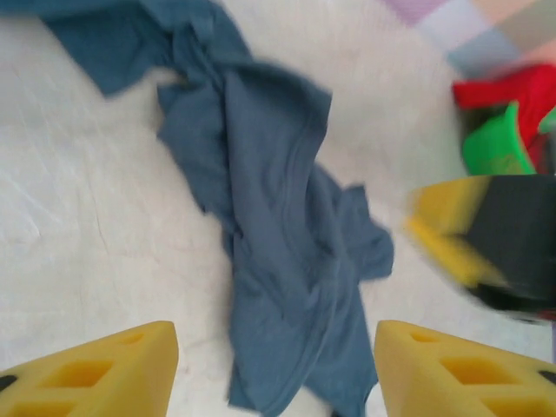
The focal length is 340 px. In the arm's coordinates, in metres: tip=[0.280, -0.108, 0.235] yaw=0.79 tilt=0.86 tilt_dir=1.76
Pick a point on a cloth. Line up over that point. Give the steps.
Cloth: at (244, 128)
Going straight down, the gripper lands at: (126, 304)
Gap right in the image ≈ 0.075 m
Gap up in the image ≈ 0.149 m
Image right, in the arm's axes = (cos(yaw), sin(yaw)) = (cos(0.79), sin(0.79)) = (0.704, 0.710)
Image up, in the arm's axes = (-sin(yaw), cos(yaw)) = (-0.710, 0.704)
Move = gap right × image right + gap up × image up = 0.075 × (0.704, 0.710) + 0.149 × (-0.710, 0.704) = (-0.053, 0.158) m
Goal = tip + move = (0.280, -0.108) + (-0.053, 0.158) = (0.227, 0.050) m
Length of the move = √((-0.053)² + 0.158²) = 0.167 m
Lined up to begin with (within 0.02 m)? 0.167 ≥ 0.02, so no
